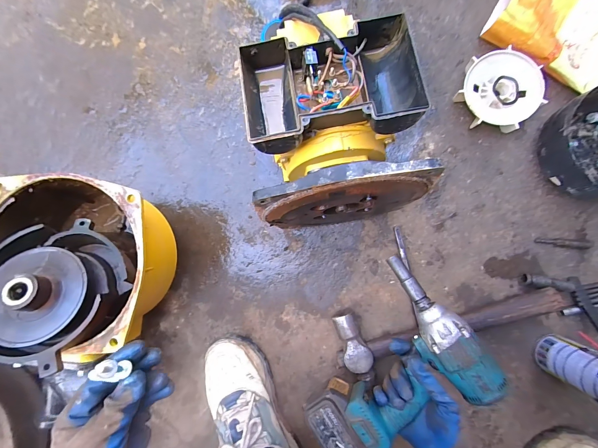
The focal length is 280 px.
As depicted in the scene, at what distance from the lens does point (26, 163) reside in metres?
0.563

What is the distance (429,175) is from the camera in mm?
310

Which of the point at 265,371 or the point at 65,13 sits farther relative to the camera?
the point at 65,13

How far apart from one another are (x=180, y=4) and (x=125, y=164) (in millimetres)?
333

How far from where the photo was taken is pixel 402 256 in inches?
19.52

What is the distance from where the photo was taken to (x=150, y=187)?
1.789 ft

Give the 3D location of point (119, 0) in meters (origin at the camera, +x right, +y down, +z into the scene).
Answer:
(-0.355, -0.443, 0.561)

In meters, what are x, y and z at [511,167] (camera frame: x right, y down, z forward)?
(0.382, -0.102, 0.509)

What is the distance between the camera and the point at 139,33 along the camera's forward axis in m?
0.559

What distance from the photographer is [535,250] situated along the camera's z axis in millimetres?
491

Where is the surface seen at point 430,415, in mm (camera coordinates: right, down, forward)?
(162, 235, 347)

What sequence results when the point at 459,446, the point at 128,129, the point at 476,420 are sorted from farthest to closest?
the point at 128,129 → the point at 476,420 → the point at 459,446

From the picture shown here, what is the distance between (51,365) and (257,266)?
0.300m

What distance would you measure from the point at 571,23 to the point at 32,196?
91.6cm

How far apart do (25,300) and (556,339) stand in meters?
0.751

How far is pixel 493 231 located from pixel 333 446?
1.399 ft

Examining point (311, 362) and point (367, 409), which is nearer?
point (367, 409)

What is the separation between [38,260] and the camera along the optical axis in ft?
1.201

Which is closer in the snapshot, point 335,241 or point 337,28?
point 337,28

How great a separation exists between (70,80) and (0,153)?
203mm

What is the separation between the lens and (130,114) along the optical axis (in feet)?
1.809

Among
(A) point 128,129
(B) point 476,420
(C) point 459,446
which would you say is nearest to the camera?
(C) point 459,446

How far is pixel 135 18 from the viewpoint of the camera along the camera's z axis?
56.0 cm
